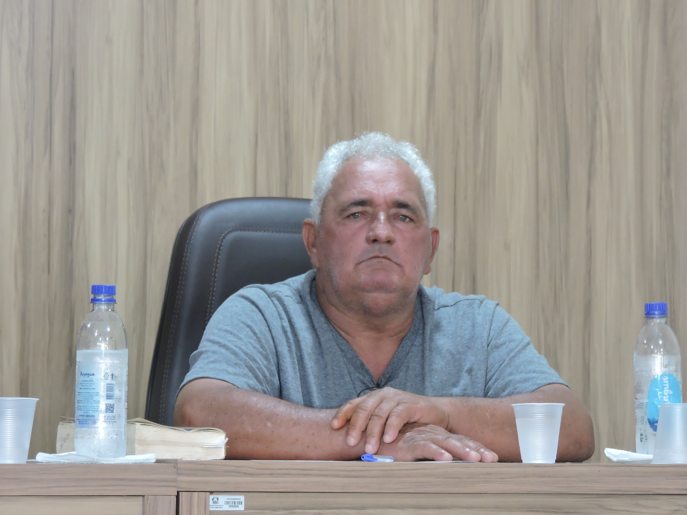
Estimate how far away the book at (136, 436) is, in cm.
487.3
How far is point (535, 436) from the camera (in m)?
4.755
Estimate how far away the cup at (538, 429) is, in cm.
479.0
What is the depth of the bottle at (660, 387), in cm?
491.0
